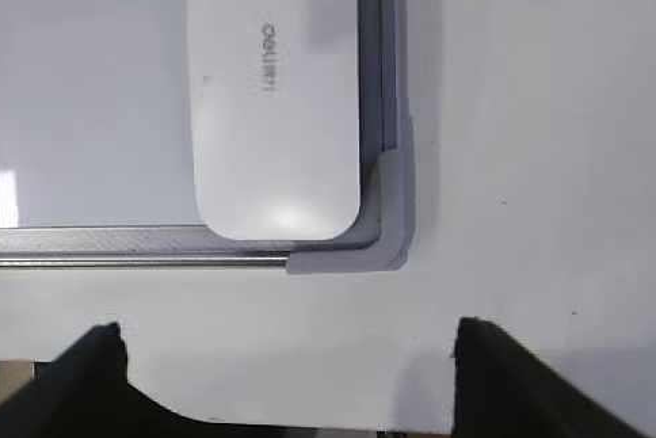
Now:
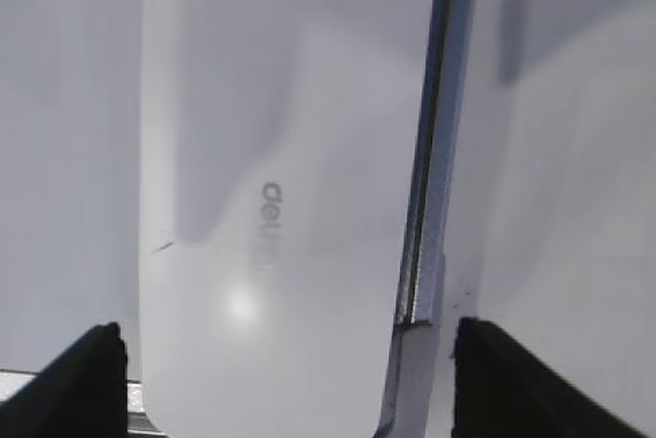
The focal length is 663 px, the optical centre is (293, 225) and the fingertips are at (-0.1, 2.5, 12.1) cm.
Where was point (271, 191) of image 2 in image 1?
[268, 30]
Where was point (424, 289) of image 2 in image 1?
[392, 122]
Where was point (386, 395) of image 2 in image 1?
[370, 204]
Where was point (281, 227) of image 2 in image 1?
[276, 54]
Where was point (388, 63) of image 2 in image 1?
out of view
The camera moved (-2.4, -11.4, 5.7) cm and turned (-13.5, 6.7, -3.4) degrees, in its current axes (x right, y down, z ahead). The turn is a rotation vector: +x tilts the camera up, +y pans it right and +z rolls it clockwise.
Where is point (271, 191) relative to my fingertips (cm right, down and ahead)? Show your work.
Match in image 1: (268, 30)
Lens distortion: small
Without the rotation = (268, 30) rotated by (13.5, -6.7, 3.4) degrees = (200, -163)
Shift in y = -163 - 191 = -354 px
Pixels from centre = -163 - 225 = -388 px
Depth = (focal length × move down - pixels from centre × move ahead) / shift = (663 × (-11.4) - (-388) × 5.7) / (-354) = (-7558.2 - (-2211.6)) / (-354) = -5346.6 / (-354) = 15.1 cm
Right of the camera = (x - centre x) × depth / focal length = (271 - 293) × 15.1 / 663 = -0.5 cm
Down from the camera = (y - centre y) × depth / focal length = (191 - 225) × 15.1 / 663 = -0.8 cm
From the fingertips = (right, down, depth) - fingertips = (-0.5, -0.8, 15.1) - (-0.1, 2.5, 12.1) = (-0.4, -3.3, 3.0) cm
Would closing now pinch that exact spot? no
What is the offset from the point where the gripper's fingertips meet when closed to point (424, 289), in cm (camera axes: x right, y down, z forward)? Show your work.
Match in image 1: (392, 122)
Lens distortion: small
Without the rotation = (392, 122) rotated by (13.5, -6.7, 3.4) degrees = (328, -41)
Shift in y = -41 - 289 = -330 px
Pixels from centre = -41 - 225 = -266 px
Depth = (focal length × move down - pixels from centre × move ahead) / shift = (663 × (-11.4) - (-266) × 5.7) / (-330) = (-7558.2 - (-1516.2)) / (-330) = -6042 / (-330) = 18.3 cm
Right of the camera = (x - centre x) × depth / focal length = (424 - 293) × 18.3 / 663 = 3.6 cm
Down from the camera = (y - centre y) × depth / focal length = (289 - 225) × 18.3 / 663 = 1.8 cm
From the fingertips = (right, down, depth) - fingertips = (3.6, 1.8, 18.3) - (-0.1, 2.5, 12.1) = (3.7, -0.7, 6.2) cm
Would closing now pinch that exact spot? no
